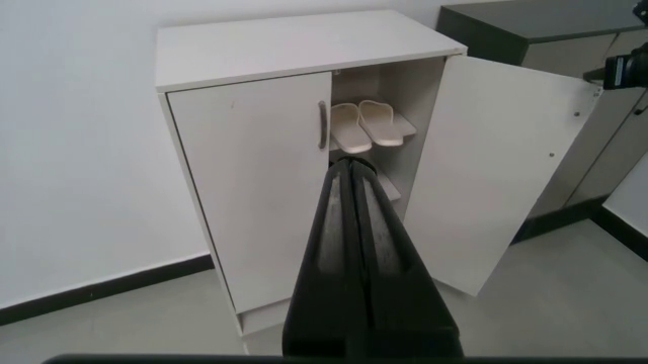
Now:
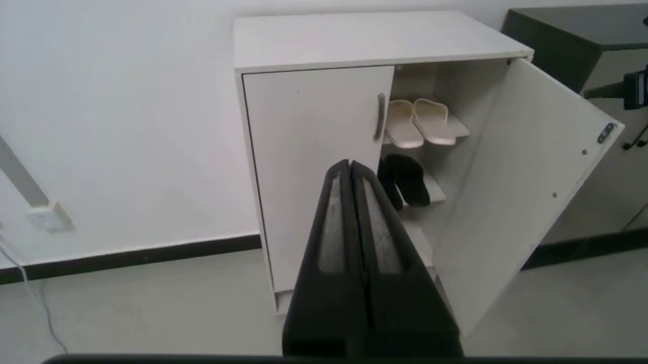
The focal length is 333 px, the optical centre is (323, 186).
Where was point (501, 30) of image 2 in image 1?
[436, 28]
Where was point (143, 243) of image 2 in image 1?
[85, 278]
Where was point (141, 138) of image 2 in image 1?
[67, 165]
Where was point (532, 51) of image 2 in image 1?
[465, 47]
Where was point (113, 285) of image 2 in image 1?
[55, 330]
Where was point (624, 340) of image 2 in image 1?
[573, 309]
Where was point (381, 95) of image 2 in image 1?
[321, 103]
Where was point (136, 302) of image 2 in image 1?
[83, 345]
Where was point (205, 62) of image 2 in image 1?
[130, 78]
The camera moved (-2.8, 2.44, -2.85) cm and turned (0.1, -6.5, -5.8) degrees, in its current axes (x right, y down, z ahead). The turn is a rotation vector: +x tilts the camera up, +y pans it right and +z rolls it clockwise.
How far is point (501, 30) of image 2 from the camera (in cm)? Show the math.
In image 1: (436, 28)
Lens distortion: small
With the camera's turn undone = (436, 28) rotated by (-0.1, 6.5, 5.8) degrees = (496, 36)
Disparity in y = 36 - 30 = 6 px, too small to triangulate
Estimated depth ≈ 90.3 cm
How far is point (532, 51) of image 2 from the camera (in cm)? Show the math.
In image 1: (465, 47)
Lens distortion: small
With the camera's turn undone = (465, 47) rotated by (-0.1, 6.5, 5.8) degrees = (526, 57)
Disparity in x = 526 - 532 = -6 px, too small to triangulate
Estimated depth ≈ 62.8 cm
